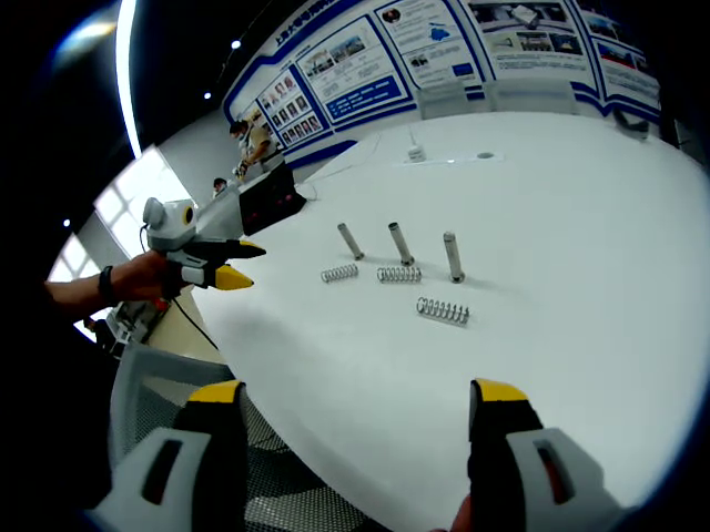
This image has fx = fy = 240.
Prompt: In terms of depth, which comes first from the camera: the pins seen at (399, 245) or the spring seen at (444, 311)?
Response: the spring

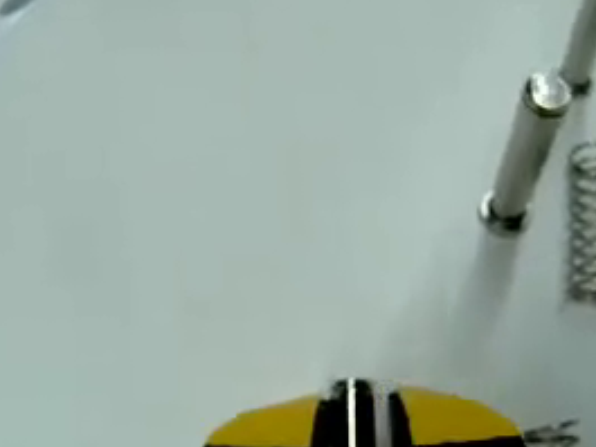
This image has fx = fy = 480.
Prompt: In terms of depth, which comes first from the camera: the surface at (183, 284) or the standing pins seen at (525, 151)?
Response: the standing pins seen at (525, 151)

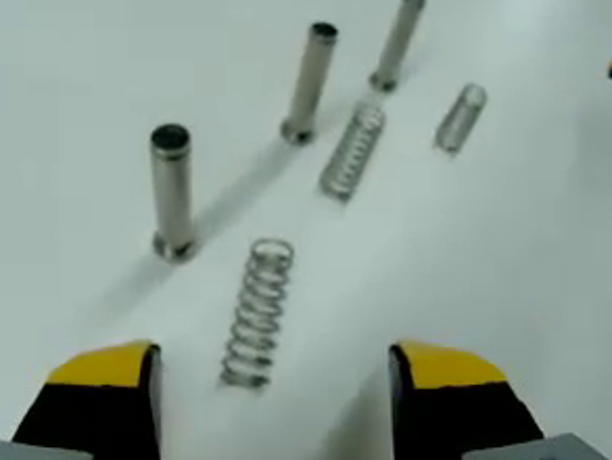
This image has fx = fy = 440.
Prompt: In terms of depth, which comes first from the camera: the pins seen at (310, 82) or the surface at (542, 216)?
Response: the pins seen at (310, 82)

